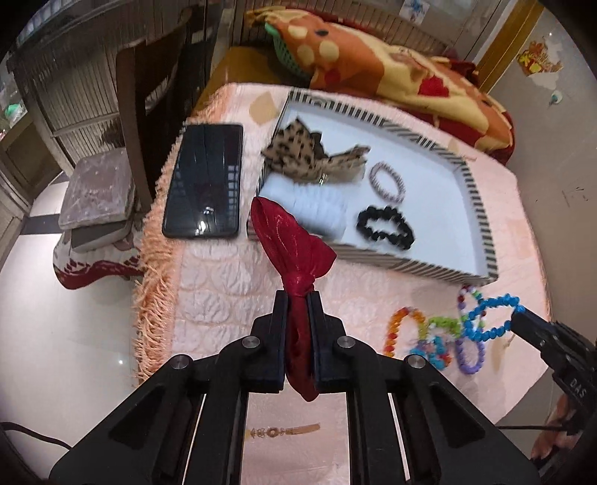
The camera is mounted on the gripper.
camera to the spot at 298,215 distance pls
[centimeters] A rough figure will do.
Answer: 19 cm
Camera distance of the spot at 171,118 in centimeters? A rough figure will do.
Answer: 40 cm
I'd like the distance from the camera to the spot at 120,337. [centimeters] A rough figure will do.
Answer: 75 cm
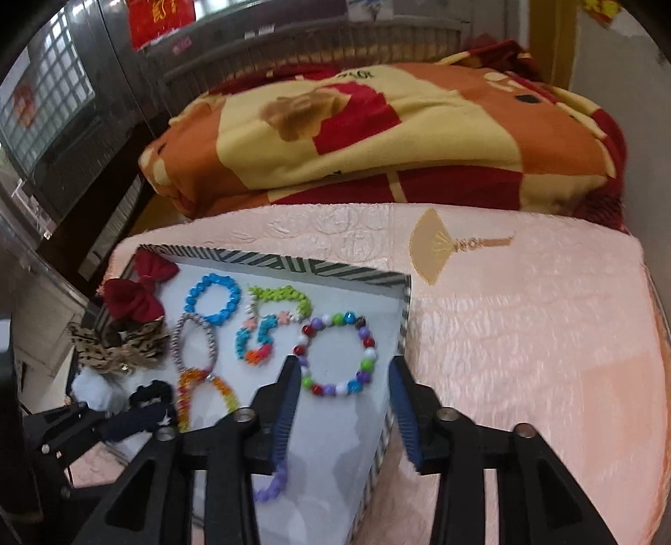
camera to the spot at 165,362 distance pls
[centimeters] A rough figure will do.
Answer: 21 cm
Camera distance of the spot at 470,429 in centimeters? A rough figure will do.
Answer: 6 cm
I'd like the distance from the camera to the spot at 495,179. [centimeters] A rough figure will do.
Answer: 22 cm
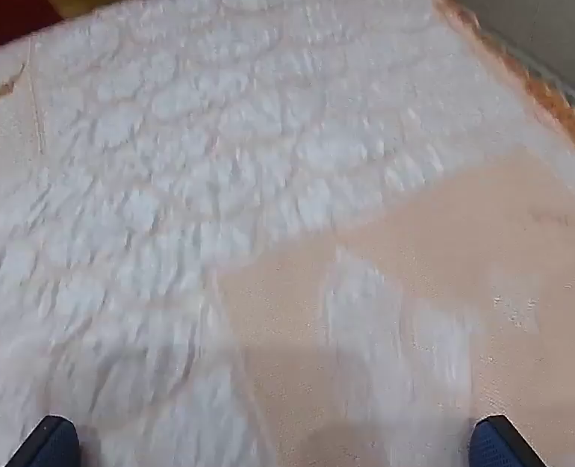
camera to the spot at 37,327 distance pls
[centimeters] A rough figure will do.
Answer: 11 cm
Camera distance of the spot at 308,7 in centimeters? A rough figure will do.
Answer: 20 cm
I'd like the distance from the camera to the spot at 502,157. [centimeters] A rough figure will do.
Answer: 16 cm
